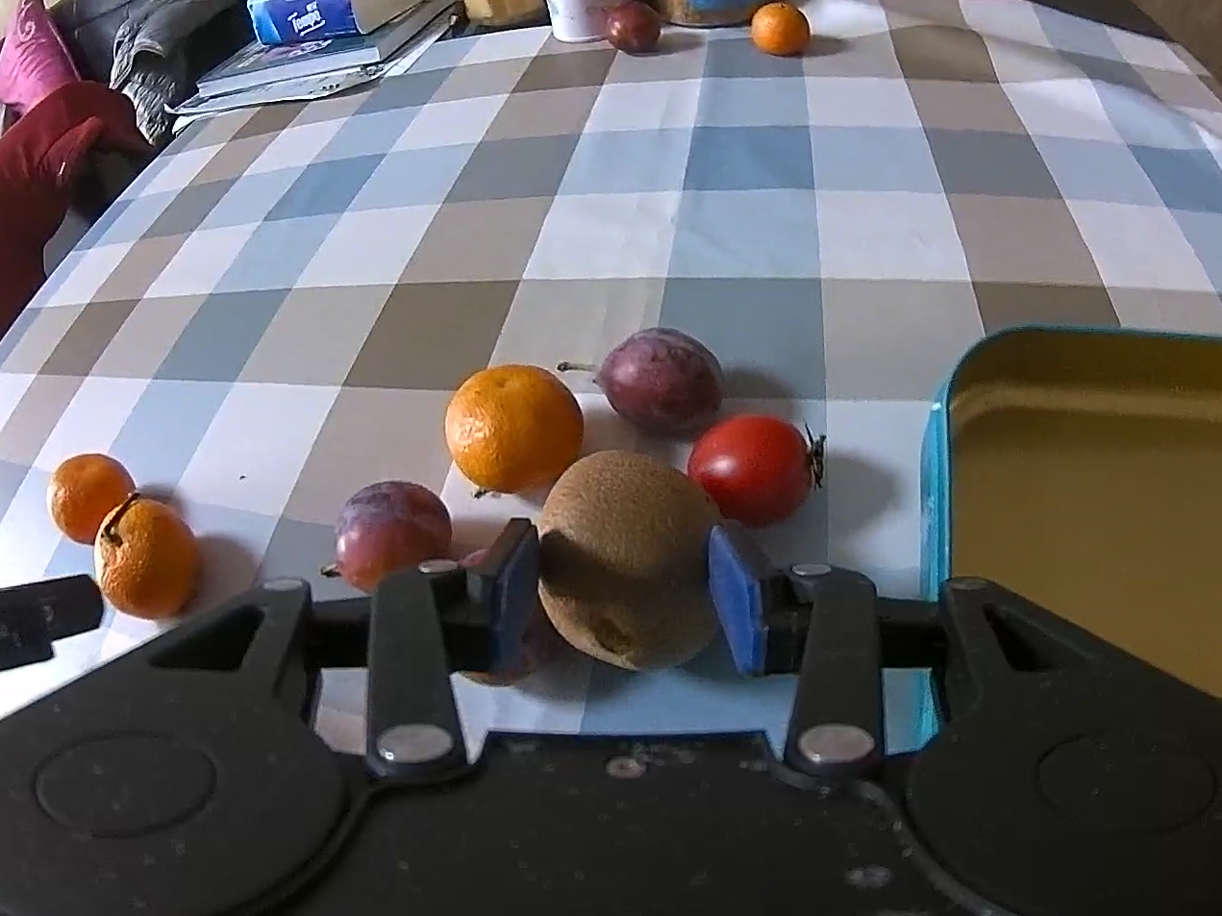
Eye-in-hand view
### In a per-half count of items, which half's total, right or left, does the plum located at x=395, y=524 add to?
left

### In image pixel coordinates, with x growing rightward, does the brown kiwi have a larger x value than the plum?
yes

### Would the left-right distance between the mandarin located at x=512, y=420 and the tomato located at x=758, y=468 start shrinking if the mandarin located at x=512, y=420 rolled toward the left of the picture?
no

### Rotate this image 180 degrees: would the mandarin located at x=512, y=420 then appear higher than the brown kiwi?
no

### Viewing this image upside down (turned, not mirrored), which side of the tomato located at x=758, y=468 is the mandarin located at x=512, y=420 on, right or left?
right

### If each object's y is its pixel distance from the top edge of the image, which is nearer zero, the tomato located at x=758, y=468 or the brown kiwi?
the tomato

